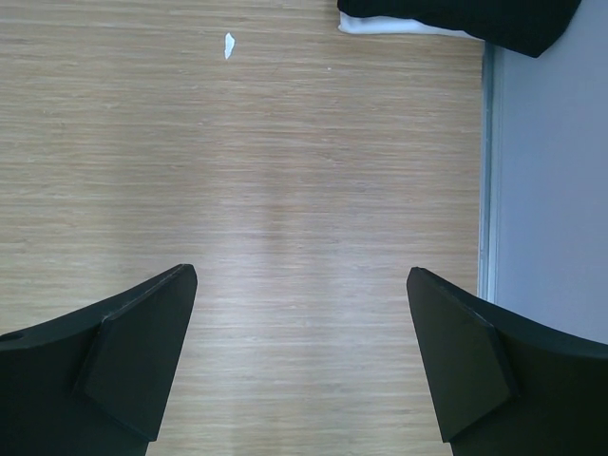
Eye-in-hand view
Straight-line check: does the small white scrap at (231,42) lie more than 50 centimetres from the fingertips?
Nope.
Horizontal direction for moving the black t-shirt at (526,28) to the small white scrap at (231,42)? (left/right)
left
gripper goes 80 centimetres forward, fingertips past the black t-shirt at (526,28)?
Yep.
